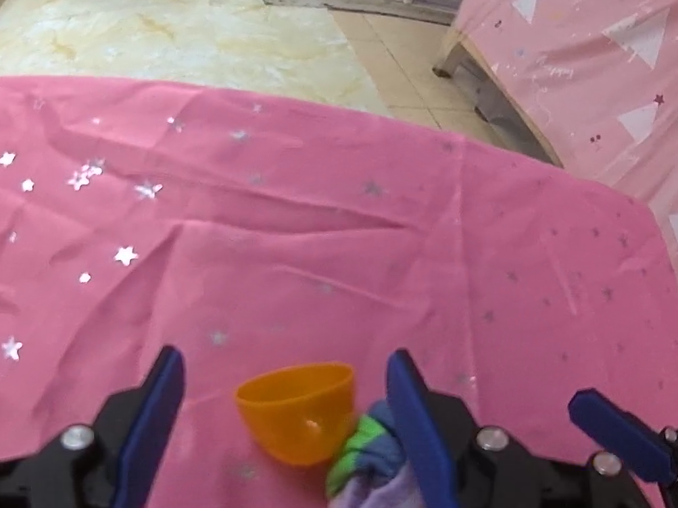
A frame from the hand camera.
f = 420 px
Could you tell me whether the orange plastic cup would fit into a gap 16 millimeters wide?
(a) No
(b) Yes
a
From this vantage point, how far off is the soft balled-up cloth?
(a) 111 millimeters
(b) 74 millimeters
a
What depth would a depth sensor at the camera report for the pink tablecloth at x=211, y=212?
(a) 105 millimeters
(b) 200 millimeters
b
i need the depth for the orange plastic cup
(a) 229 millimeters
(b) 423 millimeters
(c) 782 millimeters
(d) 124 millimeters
d
